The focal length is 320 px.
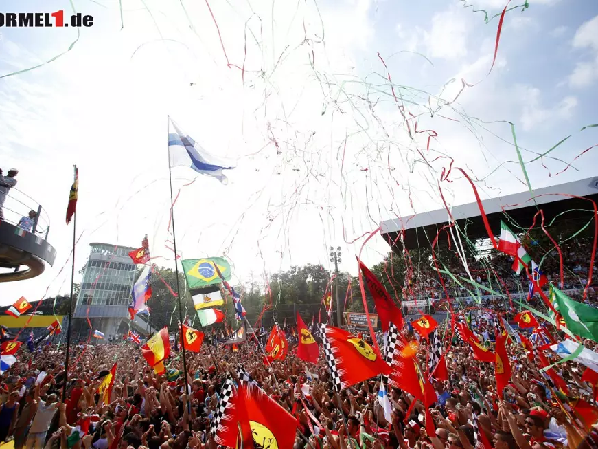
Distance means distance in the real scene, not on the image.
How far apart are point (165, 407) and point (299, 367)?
206 inches

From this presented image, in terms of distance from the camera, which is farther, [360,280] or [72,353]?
[72,353]

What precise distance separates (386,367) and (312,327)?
17840 mm

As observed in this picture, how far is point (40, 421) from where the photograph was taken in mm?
6701

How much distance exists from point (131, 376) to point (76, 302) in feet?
158

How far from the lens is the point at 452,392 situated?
702cm

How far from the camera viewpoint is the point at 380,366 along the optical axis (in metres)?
5.11

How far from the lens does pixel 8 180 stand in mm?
9736

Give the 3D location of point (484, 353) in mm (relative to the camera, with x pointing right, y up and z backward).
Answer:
(4236, -2951, -7127)

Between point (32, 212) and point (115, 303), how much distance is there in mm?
44887

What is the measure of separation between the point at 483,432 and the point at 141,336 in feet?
122

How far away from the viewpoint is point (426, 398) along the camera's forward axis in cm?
467

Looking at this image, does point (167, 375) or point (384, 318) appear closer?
point (384, 318)

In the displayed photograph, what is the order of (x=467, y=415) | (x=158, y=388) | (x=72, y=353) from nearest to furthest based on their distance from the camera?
(x=467, y=415), (x=158, y=388), (x=72, y=353)

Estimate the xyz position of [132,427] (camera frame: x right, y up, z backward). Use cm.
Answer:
(-286, -349, -551)

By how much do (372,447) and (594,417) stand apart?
10.2 ft

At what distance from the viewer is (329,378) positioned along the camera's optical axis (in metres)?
8.31

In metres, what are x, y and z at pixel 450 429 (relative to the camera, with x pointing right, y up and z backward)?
(2.04, -2.74, -4.19)

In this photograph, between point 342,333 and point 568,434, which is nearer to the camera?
point 568,434

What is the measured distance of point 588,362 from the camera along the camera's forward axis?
3918 mm

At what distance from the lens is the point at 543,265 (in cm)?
2716

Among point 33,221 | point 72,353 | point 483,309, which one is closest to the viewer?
point 33,221

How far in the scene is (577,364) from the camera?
319 inches
